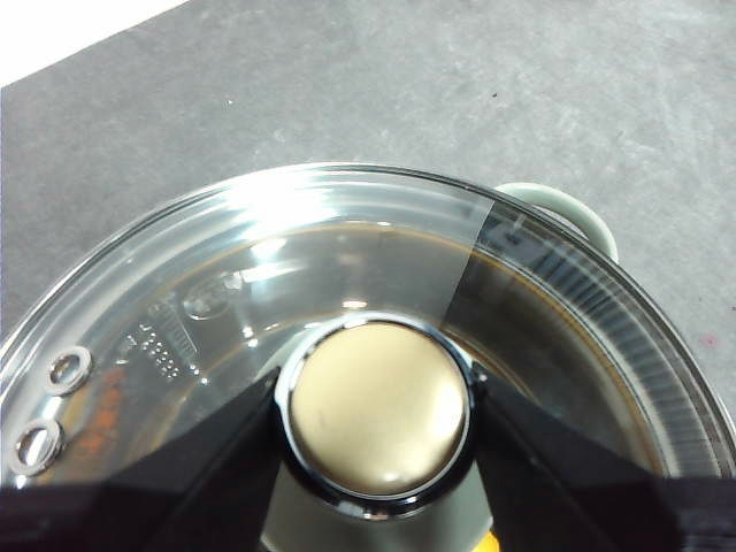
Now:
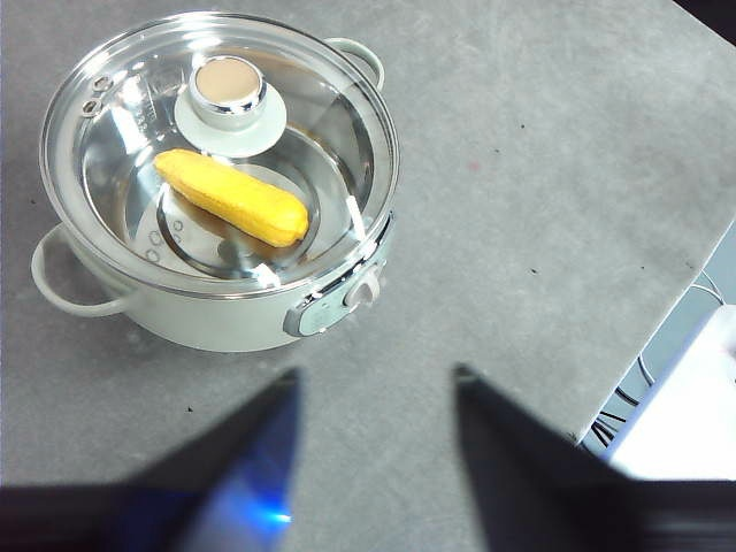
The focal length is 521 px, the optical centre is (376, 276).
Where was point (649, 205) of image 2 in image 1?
out of view
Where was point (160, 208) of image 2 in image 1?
hidden
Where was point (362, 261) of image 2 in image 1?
out of view
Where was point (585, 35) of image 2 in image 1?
out of view
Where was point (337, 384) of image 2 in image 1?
out of view
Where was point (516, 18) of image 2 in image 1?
[696, 100]
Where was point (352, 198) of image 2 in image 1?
hidden
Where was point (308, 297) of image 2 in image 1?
out of view
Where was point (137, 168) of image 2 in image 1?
hidden
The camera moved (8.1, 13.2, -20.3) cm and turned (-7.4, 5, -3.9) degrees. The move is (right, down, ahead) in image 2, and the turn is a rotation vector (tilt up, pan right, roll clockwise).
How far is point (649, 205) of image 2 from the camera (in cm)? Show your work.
Match in image 1: out of view, so can't triangulate
Depth ≈ 59.1 cm
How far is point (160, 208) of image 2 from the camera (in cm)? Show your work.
Match in image 1: hidden, so can't triangulate
Depth ≈ 43.3 cm
